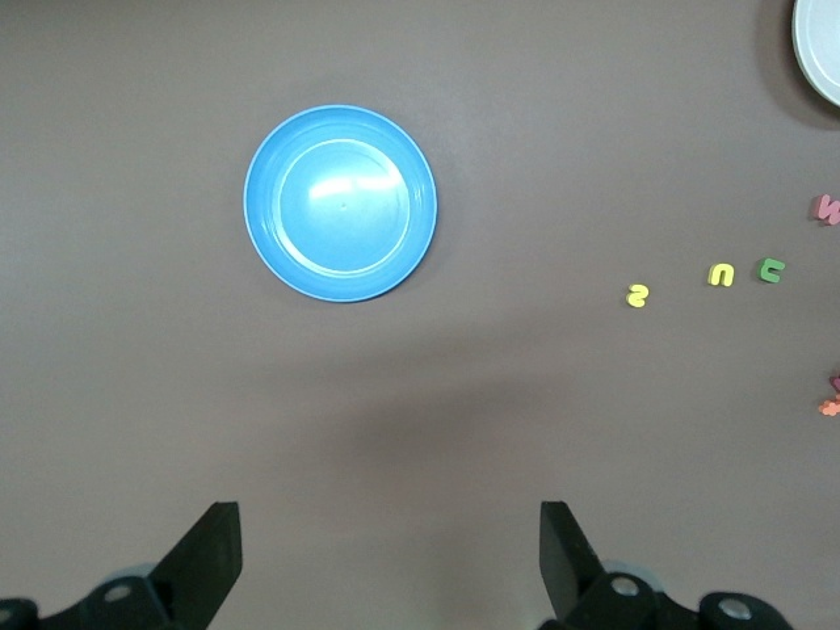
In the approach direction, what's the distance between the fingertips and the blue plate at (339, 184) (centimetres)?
~38.1 centimetres
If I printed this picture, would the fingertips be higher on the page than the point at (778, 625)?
yes
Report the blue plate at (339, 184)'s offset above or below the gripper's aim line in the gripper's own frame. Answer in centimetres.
17.1 centimetres up
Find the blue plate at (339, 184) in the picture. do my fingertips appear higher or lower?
lower
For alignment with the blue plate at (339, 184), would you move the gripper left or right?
left
